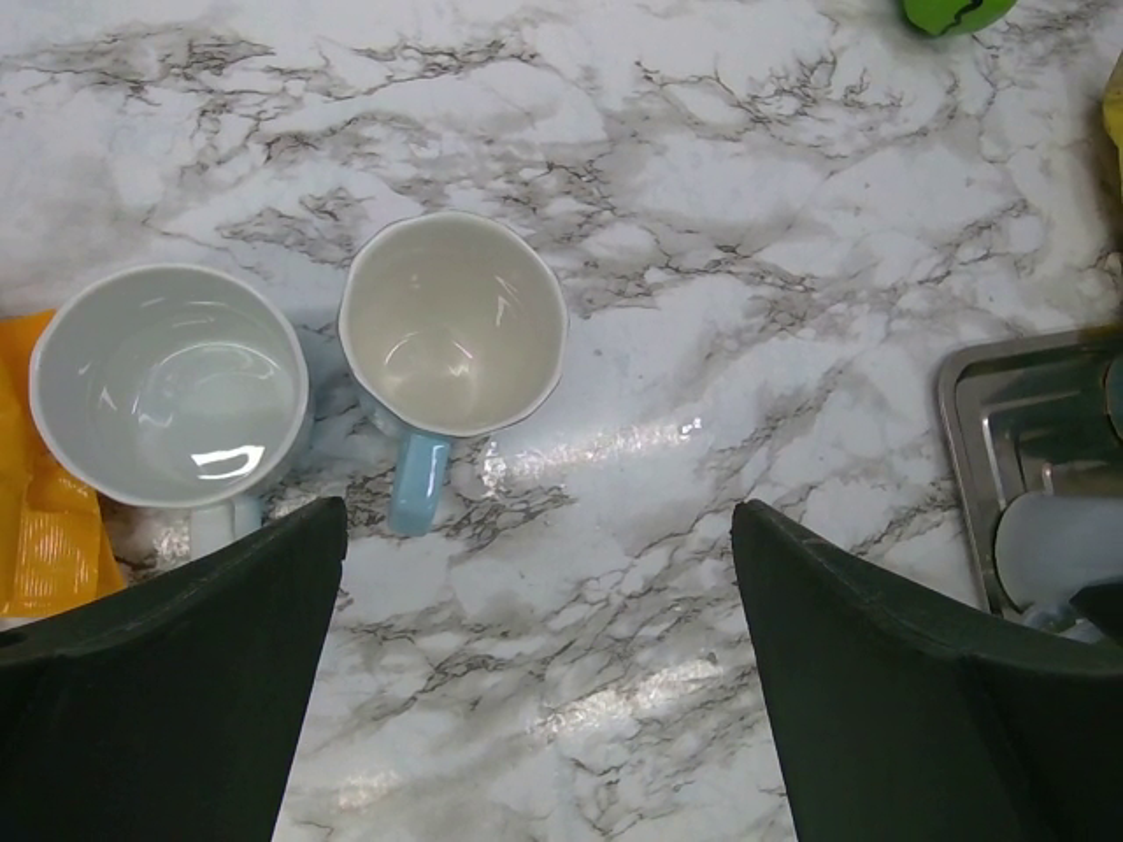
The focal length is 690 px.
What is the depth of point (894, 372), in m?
0.44
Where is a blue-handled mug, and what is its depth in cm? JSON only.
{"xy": [455, 325], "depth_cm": 31.0}
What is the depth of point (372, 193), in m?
0.35
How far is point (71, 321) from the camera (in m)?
0.23
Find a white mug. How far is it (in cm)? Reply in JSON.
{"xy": [165, 386], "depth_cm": 31.6}
